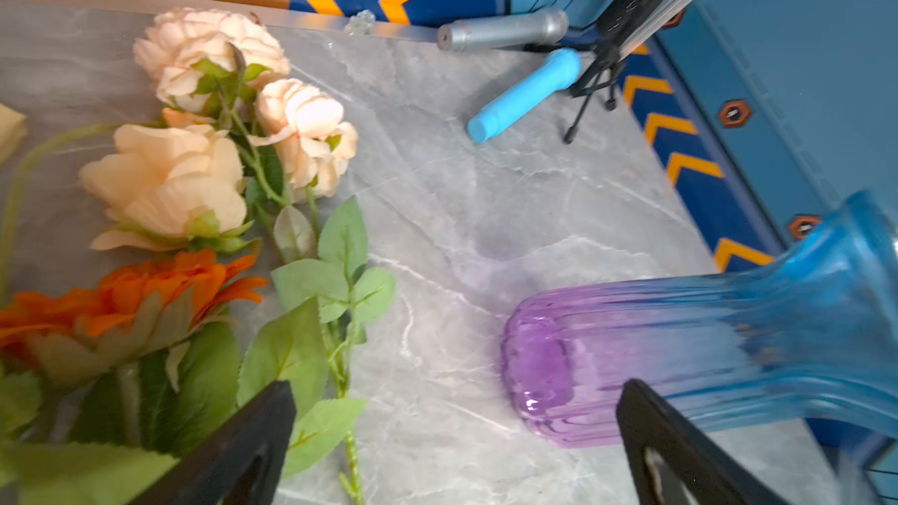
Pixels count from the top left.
In the horizontal range covered by the orange flower near <89, 318> and the vase, is the vase at the right or left end?
right
Tapping the orange flower near <89, 318> on its left side as the camera sees it: will that move the orange flower near <89, 318> away from the vase?
no
